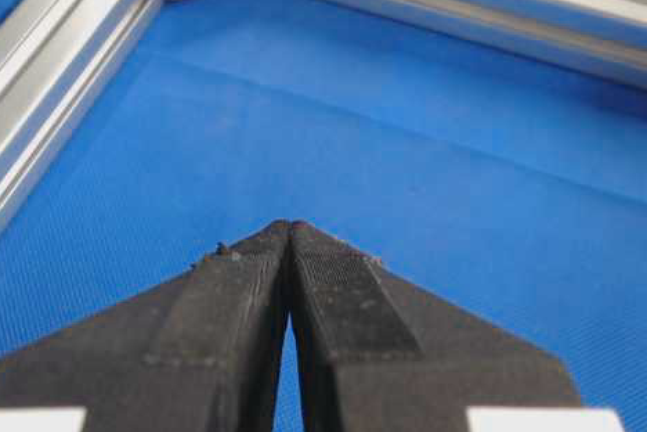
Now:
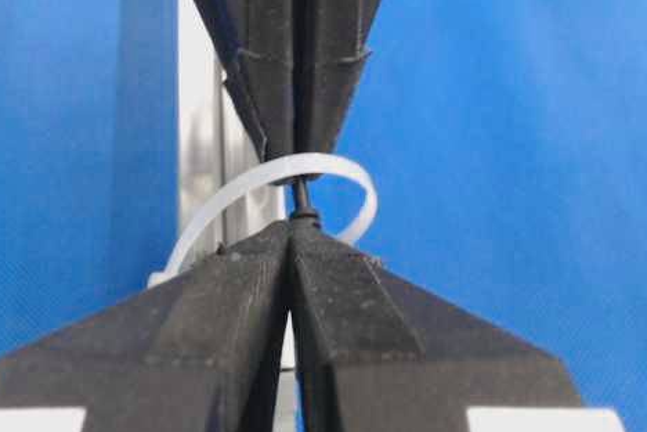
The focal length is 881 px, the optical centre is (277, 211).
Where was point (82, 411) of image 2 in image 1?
on the gripper
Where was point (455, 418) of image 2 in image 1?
on the gripper
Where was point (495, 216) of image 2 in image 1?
out of view
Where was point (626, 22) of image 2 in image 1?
out of view
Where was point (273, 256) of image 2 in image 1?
on the gripper
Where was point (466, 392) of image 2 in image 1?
on the gripper
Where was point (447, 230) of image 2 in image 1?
out of view
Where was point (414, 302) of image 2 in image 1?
on the gripper
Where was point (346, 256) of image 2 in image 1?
on the gripper
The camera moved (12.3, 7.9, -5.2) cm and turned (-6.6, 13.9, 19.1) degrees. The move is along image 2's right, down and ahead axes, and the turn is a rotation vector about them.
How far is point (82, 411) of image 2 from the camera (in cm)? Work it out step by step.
Match in image 1: it moves with the camera, so can't triangulate
Depth ≈ 6.9 cm
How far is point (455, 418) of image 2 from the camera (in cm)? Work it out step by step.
Match in image 1: it moves with the camera, so can't triangulate
Depth ≈ 6.8 cm
